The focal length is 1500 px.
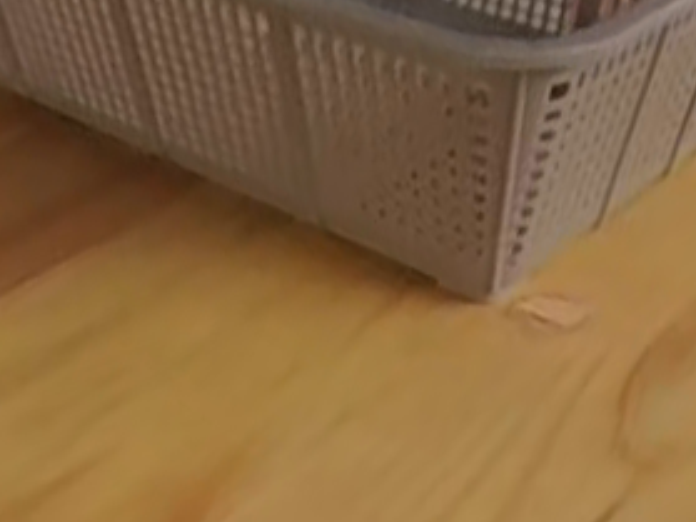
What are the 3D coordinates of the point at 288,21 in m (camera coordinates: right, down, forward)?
(-0.013, -0.051, 0.316)

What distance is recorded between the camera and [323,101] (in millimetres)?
327

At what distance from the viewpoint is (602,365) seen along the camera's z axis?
317 mm

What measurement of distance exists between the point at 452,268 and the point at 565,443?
0.173 ft

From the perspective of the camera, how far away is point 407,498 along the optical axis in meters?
0.280

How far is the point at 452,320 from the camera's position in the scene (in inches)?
12.98

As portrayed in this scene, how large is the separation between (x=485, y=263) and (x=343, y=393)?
0.046 m

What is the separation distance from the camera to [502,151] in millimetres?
302

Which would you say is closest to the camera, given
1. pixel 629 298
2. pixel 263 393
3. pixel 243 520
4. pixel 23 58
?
pixel 243 520

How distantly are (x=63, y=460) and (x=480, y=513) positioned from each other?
0.079 m

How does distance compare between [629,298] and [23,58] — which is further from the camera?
[23,58]

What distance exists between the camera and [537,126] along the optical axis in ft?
0.989

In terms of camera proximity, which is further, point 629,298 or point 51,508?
point 629,298

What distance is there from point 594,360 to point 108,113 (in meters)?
0.145

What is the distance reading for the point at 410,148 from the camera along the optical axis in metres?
0.317

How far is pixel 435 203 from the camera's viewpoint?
0.322m

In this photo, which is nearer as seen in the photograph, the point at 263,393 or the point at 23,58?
the point at 263,393

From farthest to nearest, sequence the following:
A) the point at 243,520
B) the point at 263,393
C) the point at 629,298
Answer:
1. the point at 629,298
2. the point at 263,393
3. the point at 243,520

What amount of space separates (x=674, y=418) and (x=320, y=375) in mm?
70

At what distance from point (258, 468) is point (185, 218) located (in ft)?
0.304

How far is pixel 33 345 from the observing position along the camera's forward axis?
0.319 metres

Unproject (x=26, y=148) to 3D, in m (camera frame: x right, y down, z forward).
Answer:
(-0.085, -0.029, 0.391)

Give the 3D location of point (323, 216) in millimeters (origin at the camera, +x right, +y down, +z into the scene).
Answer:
(-6, -11, 352)
